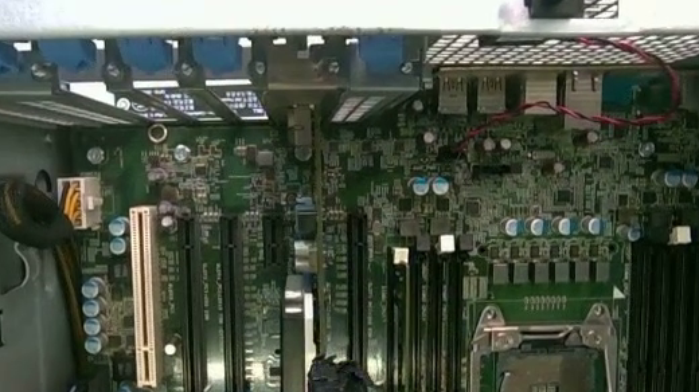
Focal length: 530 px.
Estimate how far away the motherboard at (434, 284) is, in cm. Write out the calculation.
Real size ≈ 27.5 cm
Endpoints: (84, 297), (643, 277)
Apparent size = √((643 − 84)² + (297 − 277)²) = 559 px
Distance = focal length × real size ÷ apparent size = 530 × 27.5 ÷ 559 = 26.1 cm
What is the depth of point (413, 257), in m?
0.251
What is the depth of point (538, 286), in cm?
26.5
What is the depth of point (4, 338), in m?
0.206
